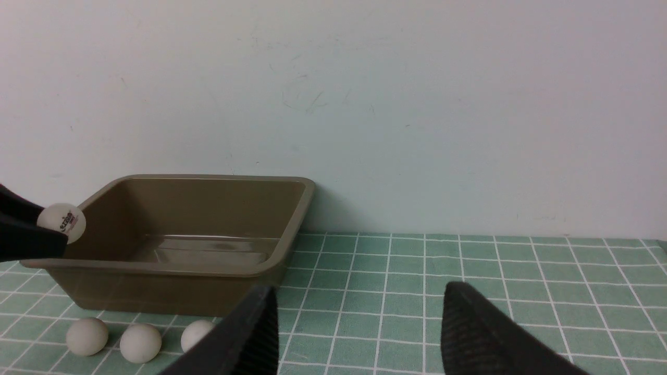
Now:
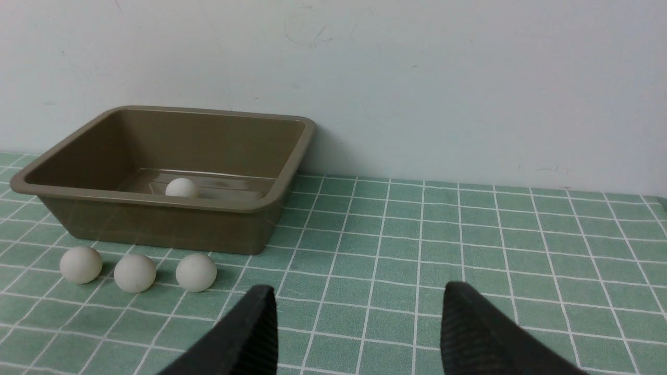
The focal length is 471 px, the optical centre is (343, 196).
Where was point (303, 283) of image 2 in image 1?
[308, 346]
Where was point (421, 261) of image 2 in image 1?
[426, 317]
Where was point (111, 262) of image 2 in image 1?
[117, 332]
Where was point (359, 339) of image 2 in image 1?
out of view
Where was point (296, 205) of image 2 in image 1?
[299, 264]
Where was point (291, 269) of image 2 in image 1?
[295, 331]
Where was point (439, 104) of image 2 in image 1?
[434, 160]
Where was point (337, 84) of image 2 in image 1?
[334, 145]
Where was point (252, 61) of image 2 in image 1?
[252, 128]
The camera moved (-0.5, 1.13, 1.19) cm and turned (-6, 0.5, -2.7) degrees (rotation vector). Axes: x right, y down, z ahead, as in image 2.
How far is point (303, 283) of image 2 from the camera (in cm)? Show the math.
Match in image 1: (308, 346)
Lens distortion: small
Corrected for the turn = (308, 346) rotated by (6, -0.5, 2.7) degrees = (299, 292)
Parallax in y = 292 − 283 = 9 px, too small to triangulate
Depth by eye ≈ 53.1 cm
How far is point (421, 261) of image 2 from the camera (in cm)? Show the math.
Match in image 1: (426, 317)
Lens distortion: small
Corrected for the turn = (426, 317) rotated by (6, -0.5, 2.7) degrees = (416, 269)
Parallax in y = 269 − 261 = 8 px, too small to triangulate
Depth by eye ≈ 55.3 cm
